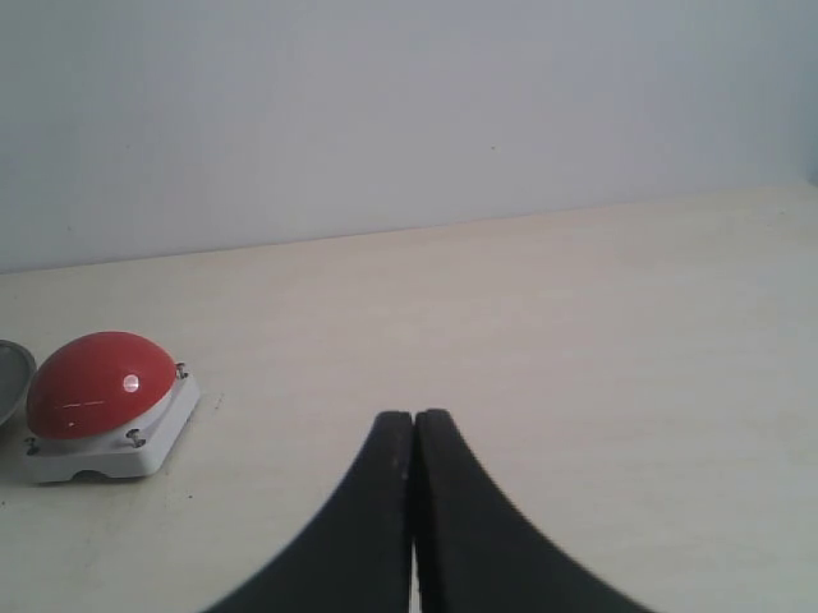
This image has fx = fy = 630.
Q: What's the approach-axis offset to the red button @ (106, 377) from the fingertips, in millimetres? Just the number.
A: 246
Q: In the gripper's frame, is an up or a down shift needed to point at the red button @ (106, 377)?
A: down
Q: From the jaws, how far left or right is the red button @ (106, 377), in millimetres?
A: left: 183
